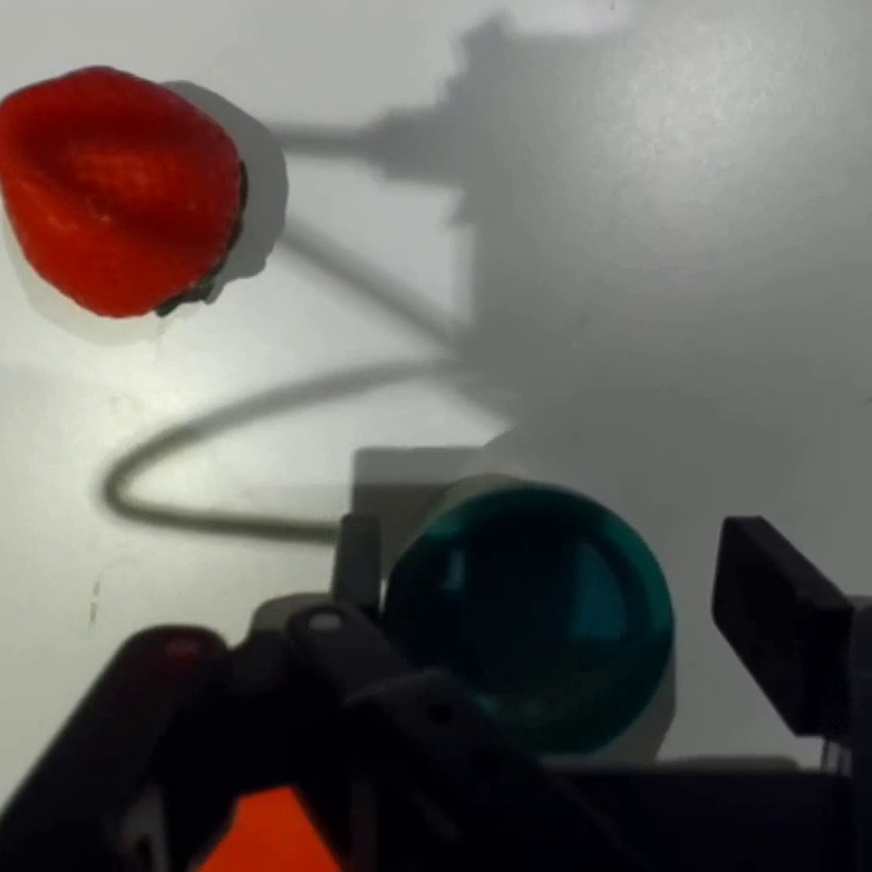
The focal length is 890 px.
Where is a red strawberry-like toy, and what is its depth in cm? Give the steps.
Position in the image: (115, 161)
Edges: (88, 68), (162, 313)
Size in pixels = √((162 - 88)² + (313 - 68)²) = 256 px
Real size ≈ 4.6 cm
Depth = focal length × real size / size in pixels = 890 × 4.6 / 256 = 16.0 cm
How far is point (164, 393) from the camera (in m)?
0.204
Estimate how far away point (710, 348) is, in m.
0.203
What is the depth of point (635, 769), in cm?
9.7
